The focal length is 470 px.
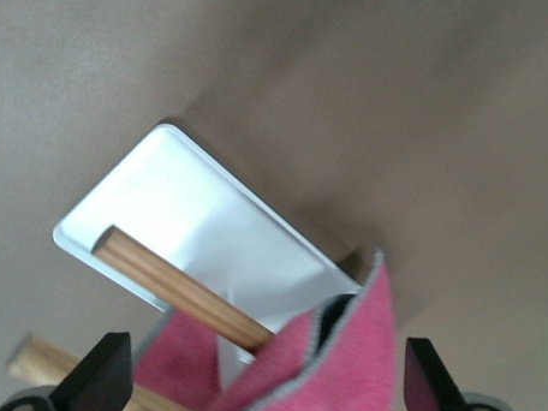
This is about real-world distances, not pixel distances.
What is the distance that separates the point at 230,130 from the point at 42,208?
0.122 meters

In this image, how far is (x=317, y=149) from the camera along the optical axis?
11.54 inches

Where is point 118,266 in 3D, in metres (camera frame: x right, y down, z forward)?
(-0.063, 0.024, 0.192)

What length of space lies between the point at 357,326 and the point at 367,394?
1.49 inches

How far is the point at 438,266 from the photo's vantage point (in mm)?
356

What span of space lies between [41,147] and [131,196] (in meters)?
0.057

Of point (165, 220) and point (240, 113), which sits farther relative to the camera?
point (165, 220)

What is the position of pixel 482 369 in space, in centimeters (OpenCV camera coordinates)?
(19.4, 15.2, 42.6)

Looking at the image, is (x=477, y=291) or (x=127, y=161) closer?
(x=127, y=161)

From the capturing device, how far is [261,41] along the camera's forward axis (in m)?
0.256

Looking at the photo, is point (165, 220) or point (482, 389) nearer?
point (165, 220)

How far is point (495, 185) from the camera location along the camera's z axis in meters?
0.326

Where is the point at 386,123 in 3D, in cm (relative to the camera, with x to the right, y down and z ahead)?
(7.1, -5.2, 29.0)

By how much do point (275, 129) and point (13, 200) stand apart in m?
0.160

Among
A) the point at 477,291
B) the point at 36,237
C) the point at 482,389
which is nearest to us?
the point at 36,237

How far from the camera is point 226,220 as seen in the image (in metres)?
0.308

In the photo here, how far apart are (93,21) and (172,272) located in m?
0.137

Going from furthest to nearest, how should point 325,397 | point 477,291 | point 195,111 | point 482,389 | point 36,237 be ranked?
point 482,389 → point 477,291 → point 36,237 → point 195,111 → point 325,397

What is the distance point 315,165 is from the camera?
11.74 inches

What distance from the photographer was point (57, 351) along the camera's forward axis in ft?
0.606

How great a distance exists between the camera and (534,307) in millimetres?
395

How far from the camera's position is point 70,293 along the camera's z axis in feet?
1.050

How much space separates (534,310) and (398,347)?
0.125 metres
